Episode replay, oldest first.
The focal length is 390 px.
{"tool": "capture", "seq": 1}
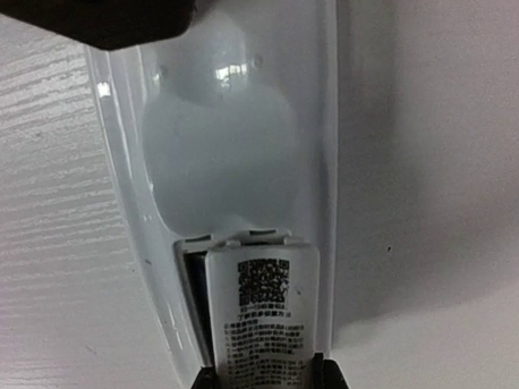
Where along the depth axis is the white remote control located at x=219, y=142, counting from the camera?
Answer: 2.8 in
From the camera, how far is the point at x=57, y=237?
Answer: 4.0 in
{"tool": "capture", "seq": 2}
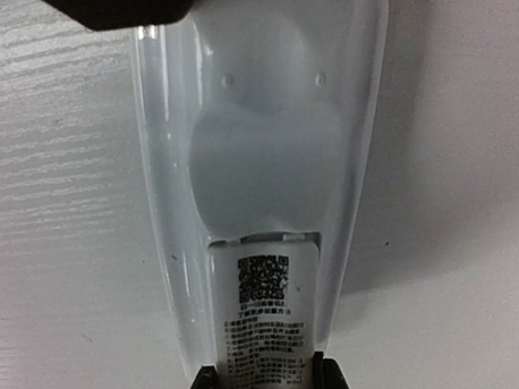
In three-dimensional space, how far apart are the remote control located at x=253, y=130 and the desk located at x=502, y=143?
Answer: 3.4 in
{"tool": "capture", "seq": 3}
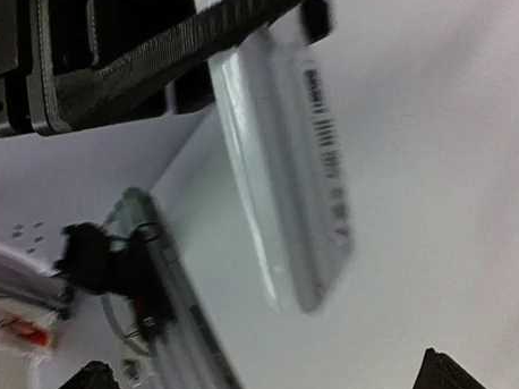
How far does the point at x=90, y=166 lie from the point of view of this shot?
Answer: 26.3 in
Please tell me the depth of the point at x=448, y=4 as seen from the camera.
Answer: 15.2 in
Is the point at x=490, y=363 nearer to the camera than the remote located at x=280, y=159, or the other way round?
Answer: The remote located at x=280, y=159
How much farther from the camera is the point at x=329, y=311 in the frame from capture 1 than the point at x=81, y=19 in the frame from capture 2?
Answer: 2.7 in
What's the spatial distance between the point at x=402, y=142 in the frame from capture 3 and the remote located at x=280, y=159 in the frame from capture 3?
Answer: 11.4 in
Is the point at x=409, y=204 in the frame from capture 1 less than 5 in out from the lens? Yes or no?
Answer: Yes
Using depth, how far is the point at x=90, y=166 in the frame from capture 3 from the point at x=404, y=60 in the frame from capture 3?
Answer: 21.7 in
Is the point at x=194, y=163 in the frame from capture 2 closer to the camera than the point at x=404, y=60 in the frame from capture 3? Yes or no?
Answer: Yes
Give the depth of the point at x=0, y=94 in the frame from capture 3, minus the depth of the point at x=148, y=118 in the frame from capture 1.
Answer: 1.8 in
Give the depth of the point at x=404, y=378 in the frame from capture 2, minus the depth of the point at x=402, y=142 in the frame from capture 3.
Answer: -7.3 in
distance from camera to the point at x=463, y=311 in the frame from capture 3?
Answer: 10.6 in
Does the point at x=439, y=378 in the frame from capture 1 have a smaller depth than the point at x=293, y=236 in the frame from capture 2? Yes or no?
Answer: No
